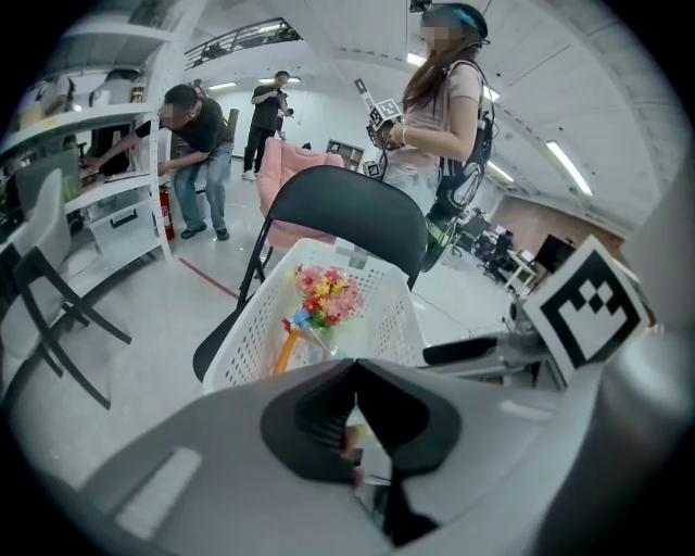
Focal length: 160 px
**Which of these is closer to the viewer: the chair @ x=364, y=213 or the point at x=408, y=175?**
chair @ x=364, y=213

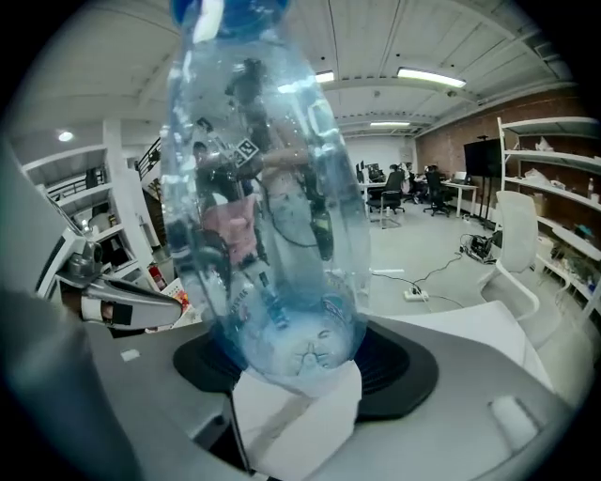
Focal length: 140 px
**Which of these is closer to the viewer: the point at x=348, y=119 or the point at x=408, y=227?**
point at x=408, y=227

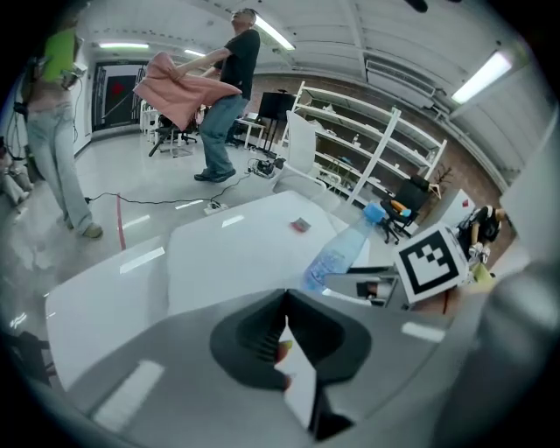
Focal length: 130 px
**Which of these is closer to the viewer: the point at x=291, y=188 or the point at x=194, y=282?**
point at x=194, y=282

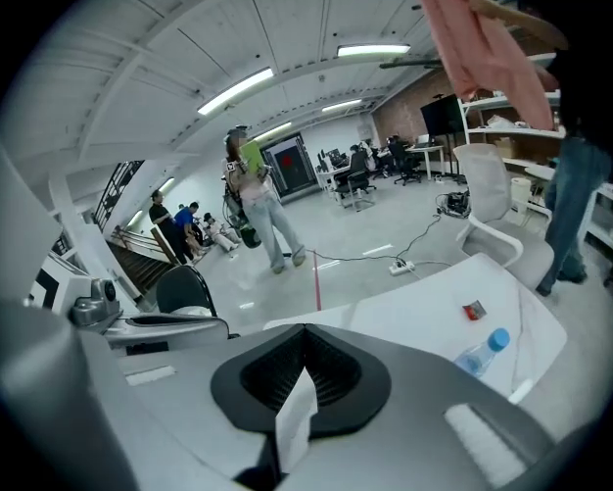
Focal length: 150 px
**Which of these is closer to the viewer: the point at x=369, y=247 or the point at x=242, y=118?**
point at x=369, y=247

